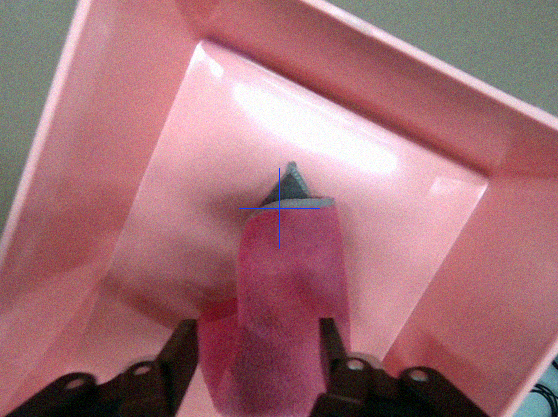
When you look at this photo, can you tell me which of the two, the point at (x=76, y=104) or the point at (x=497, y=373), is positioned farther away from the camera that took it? point at (x=497, y=373)
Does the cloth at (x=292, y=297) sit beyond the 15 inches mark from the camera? Nope
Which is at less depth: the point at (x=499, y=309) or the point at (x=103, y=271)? point at (x=499, y=309)
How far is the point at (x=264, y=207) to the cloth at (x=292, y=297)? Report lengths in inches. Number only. 2.5
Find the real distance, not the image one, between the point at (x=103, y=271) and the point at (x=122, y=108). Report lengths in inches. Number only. 5.0
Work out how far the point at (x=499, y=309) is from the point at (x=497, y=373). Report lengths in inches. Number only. 1.4
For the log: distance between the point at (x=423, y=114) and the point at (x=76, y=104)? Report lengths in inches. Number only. 6.8
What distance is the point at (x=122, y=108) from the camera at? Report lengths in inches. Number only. 7.2
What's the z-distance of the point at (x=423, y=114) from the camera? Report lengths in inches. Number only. 7.2
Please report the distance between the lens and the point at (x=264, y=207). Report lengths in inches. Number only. 8.7
